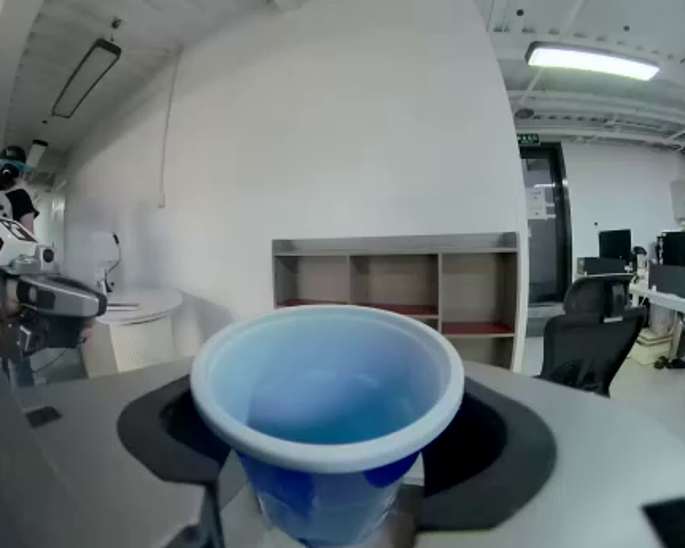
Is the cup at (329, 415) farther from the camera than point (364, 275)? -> no
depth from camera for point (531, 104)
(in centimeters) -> around 175.5cm
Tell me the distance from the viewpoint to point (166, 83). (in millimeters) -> around 1247mm
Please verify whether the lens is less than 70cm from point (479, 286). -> no
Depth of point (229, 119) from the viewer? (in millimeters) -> around 1084mm
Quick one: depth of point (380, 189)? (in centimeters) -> around 89.9cm
